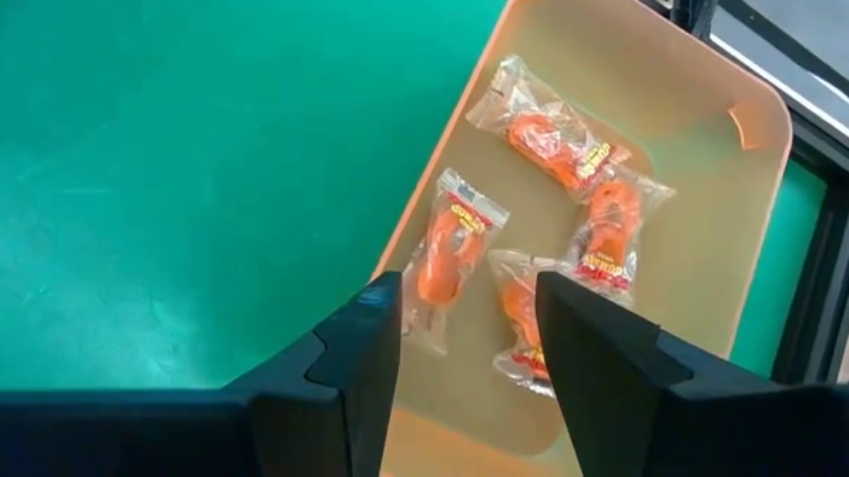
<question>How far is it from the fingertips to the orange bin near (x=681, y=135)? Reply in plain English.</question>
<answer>The straight-line distance between the gripper tips and the orange bin near (x=681, y=135) is 16.9 cm.</answer>
